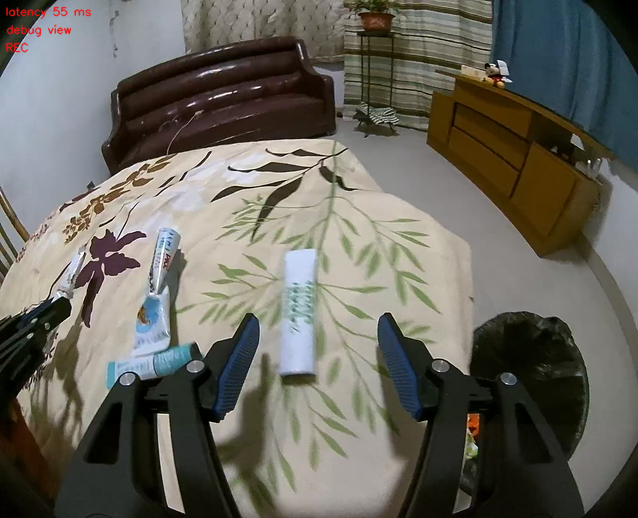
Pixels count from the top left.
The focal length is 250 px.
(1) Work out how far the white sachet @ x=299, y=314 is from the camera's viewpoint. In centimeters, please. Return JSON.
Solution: {"result_cm": 14.0}
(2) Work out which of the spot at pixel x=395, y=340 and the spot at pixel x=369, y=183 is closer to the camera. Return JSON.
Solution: {"result": "spot at pixel x=395, y=340"}
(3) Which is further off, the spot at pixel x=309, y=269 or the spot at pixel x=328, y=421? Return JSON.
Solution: {"result": "spot at pixel x=309, y=269"}
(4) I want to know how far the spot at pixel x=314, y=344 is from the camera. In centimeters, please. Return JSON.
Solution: {"result_cm": 12.9}
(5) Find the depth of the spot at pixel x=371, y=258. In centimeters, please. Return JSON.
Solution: {"result_cm": 17.7}
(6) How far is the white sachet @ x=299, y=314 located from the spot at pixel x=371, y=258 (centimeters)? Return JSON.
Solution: {"result_cm": 7.0}
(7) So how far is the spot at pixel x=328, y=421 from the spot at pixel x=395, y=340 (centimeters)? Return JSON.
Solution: {"result_cm": 5.8}
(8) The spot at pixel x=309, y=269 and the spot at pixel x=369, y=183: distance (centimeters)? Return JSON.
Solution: {"result_cm": 23.0}
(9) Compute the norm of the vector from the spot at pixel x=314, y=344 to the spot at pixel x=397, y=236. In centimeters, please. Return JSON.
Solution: {"result_cm": 11.0}
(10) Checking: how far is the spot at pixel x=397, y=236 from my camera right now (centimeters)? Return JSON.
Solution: {"result_cm": 19.0}
